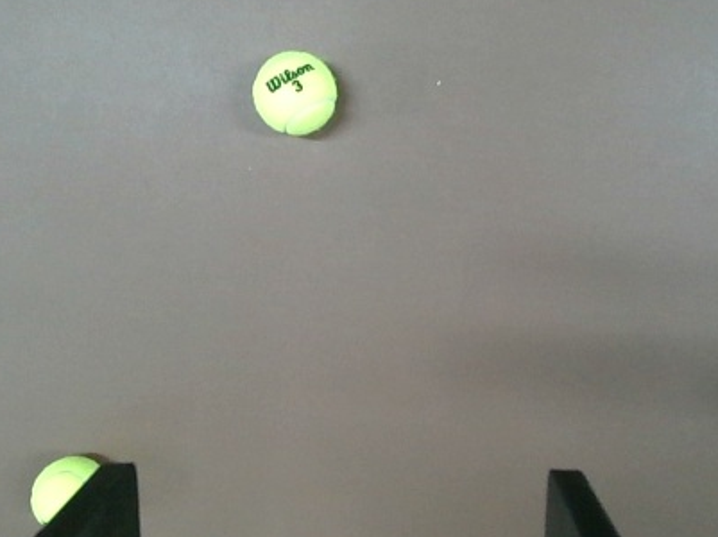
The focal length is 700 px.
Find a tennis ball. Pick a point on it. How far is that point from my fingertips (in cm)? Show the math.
Where the fingertips would meet: pixel (343, 508), depth ≈ 16.4 cm
Tennis ball: pixel (296, 90), depth ≈ 55.6 cm
Forward = object depth - fingertip depth = 55.6 - 16.4 = 39.2 cm
Right of the fingertips ≈ -6.2 cm
Down from the fingertips ≈ -18.7 cm
Total distance = √(forward² + right² + down²) = √(39.2² + (-6.2)² + (-18.7)²) = 43.9 cm
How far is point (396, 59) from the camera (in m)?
0.612
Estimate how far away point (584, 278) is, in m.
0.636
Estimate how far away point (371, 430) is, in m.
0.661
